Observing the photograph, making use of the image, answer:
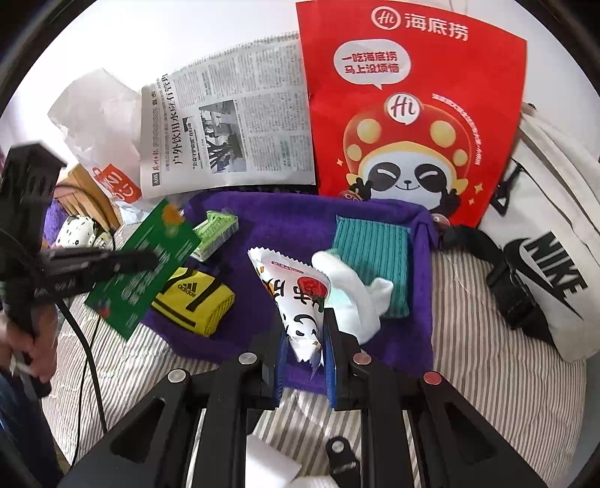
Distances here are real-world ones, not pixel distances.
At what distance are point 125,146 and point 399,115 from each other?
369 mm

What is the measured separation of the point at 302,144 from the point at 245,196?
11.2cm

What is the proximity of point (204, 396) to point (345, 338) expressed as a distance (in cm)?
6.0

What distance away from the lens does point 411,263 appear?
23.1 centimetres

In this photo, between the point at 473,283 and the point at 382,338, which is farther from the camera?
the point at 473,283

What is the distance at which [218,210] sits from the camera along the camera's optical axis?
32.6 centimetres

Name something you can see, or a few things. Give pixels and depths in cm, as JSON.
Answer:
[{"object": "striped bed", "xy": [487, 368], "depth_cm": 16.1}, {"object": "white snack packet", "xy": [296, 289], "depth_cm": 11.1}]

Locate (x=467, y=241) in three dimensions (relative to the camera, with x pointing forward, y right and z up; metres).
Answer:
(0.246, 0.212, 0.016)

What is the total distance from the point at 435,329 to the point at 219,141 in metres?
0.35

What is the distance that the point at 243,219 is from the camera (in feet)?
1.05

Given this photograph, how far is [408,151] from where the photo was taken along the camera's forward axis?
21.2cm

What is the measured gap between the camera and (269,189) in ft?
1.03

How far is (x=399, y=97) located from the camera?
17.5 centimetres

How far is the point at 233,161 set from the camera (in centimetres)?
29.4

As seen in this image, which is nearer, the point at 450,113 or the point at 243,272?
the point at 450,113

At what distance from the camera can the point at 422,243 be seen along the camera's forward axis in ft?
0.75

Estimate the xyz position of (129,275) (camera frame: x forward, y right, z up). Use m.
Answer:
(0.154, -0.149, -0.018)
